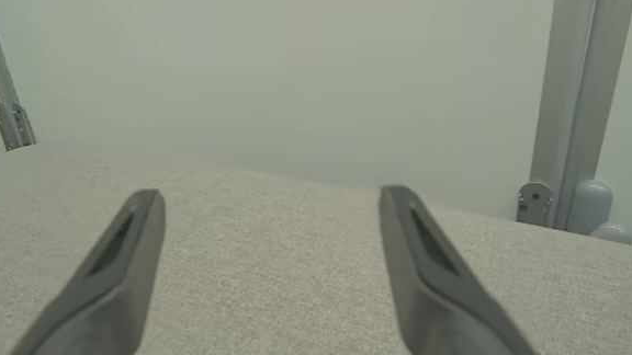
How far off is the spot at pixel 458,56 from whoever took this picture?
64.4 cm.
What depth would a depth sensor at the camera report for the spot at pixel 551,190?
67.6 cm.
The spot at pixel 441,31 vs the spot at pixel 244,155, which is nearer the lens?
The spot at pixel 441,31.
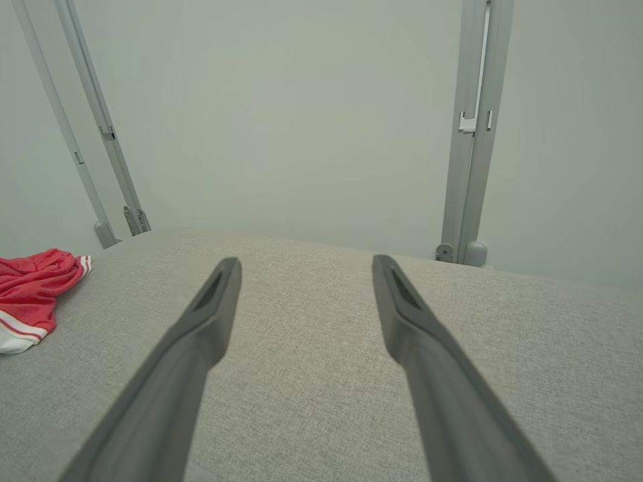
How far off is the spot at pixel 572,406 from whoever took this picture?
24.0 cm.
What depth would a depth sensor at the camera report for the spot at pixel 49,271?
39.2 cm.
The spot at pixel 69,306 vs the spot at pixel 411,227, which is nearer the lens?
The spot at pixel 69,306.
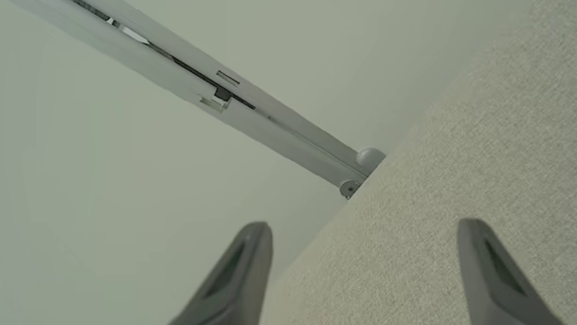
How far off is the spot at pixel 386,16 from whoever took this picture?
67.0 cm.
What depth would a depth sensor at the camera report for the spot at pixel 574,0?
31.9 cm.
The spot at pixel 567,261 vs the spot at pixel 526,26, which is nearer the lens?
The spot at pixel 567,261.
